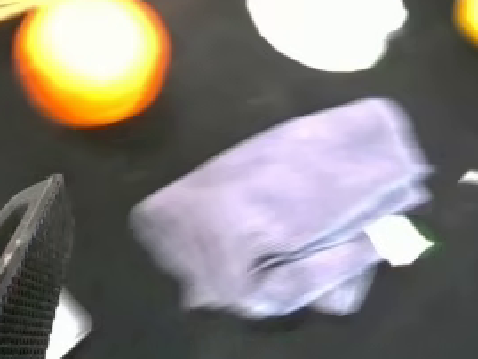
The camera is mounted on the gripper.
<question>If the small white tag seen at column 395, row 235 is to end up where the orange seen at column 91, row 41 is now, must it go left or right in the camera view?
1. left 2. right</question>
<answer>1</answer>
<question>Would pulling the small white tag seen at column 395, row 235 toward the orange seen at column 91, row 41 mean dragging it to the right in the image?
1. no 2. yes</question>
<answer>1</answer>
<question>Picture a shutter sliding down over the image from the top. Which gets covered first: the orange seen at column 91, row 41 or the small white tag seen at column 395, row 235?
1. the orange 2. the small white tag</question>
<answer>1</answer>
